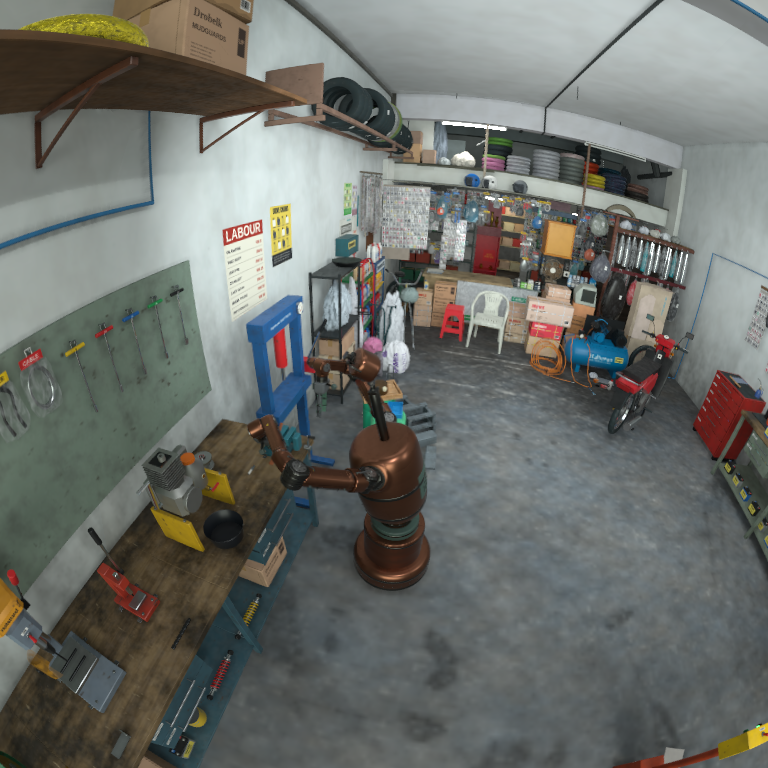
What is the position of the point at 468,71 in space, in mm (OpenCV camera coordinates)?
(1099, -4064, 3584)

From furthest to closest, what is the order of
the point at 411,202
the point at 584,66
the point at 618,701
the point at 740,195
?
the point at 411,202, the point at 740,195, the point at 584,66, the point at 618,701

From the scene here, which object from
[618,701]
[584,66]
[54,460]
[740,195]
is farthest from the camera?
[740,195]

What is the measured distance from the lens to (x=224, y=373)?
233.3 centimetres

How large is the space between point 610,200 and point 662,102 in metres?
2.59

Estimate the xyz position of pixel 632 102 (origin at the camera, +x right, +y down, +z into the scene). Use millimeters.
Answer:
(3288, -3724, 3162)

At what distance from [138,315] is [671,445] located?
513.5cm

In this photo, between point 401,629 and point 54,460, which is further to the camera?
point 401,629

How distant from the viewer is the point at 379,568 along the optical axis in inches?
85.41

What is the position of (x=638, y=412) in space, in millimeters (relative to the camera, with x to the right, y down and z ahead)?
(3336, 374, 4111)

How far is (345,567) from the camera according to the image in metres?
2.37

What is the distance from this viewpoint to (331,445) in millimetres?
3501

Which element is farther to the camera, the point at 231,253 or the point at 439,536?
the point at 439,536

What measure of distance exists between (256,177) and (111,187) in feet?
4.16

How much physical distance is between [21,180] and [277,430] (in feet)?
4.93

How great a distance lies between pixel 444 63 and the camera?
3.38 meters

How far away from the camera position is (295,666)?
171.2 centimetres

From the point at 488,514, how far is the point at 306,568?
4.838 ft

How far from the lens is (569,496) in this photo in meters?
2.95

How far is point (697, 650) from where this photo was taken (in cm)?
149.0

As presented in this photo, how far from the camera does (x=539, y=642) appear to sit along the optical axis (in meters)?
1.83

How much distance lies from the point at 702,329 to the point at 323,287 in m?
5.54

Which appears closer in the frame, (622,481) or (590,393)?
(622,481)
